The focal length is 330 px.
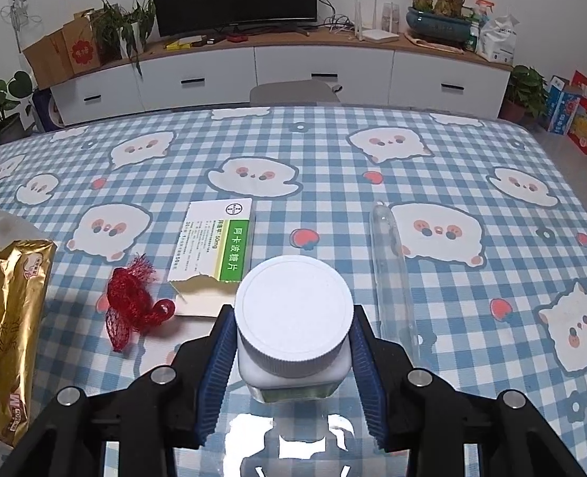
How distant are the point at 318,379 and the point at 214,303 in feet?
0.53

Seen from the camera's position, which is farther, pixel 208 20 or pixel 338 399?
pixel 208 20

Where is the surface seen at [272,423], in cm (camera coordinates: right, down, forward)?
(-1.4, 12.1, 18.9)

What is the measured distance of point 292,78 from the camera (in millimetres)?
1250

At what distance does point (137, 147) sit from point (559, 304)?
0.55 m

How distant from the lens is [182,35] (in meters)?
1.25

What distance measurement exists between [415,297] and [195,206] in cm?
21.0

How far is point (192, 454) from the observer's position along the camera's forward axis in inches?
6.82

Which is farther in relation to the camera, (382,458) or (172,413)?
(382,458)

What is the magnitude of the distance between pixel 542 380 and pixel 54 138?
2.561 ft

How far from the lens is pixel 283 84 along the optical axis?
1.02 metres

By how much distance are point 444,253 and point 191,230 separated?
0.23 m

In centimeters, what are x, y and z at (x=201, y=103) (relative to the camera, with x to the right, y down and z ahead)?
(-41.6, -61.1, 134.6)

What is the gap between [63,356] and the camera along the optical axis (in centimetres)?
21.4

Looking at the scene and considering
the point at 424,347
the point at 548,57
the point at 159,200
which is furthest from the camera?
the point at 548,57

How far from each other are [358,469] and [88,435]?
17.4cm

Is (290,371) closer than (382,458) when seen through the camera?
Yes

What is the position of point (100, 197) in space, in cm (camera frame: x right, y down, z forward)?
(-23.7, -5.0, 34.7)

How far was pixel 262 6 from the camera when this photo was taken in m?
1.13

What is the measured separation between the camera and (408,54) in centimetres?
111.2

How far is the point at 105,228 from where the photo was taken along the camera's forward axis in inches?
12.25

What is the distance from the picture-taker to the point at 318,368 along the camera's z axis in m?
0.09

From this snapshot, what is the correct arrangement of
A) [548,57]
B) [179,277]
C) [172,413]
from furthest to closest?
[548,57], [179,277], [172,413]
